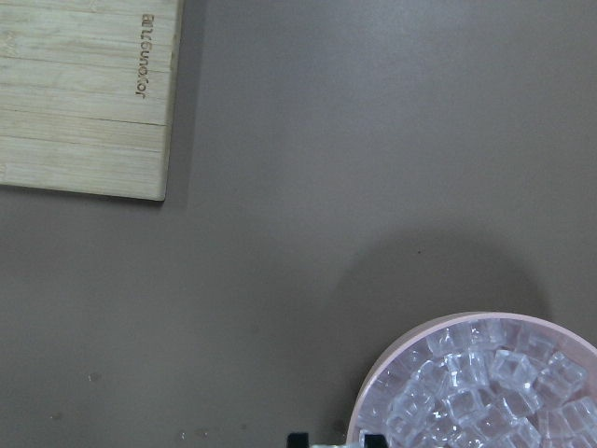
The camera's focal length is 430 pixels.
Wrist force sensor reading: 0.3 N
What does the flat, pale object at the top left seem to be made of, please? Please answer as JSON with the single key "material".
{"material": "wood or bamboo"}
At what distance from the camera does the spot at pixel [522, 420] appear? Reply in plain English.
Maybe 325 mm.
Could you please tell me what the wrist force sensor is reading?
0.3 N
What's the additional depth of the spot at pixel [118, 371] compared with the spot at pixel [403, 395]? Reply in plain English.
Just about 77 mm.
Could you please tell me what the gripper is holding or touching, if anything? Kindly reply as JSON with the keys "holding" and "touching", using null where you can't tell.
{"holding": null, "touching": null}
Which is more close to camera, the spot at pixel [545, 244] or the pink bowl at [371, 398]? Reply in plain English.
The pink bowl at [371, 398], by the look of it.
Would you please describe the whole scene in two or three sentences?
The photo looks down on a plain, dark grey surface with a few small specks on it. A pale wooden board with lettering along one edge lies at the top left, and a round, pinkish container full of clear, ice-like cubes sits at the bottom right. The tips of what looks like a gripper just show at the bottom edge.
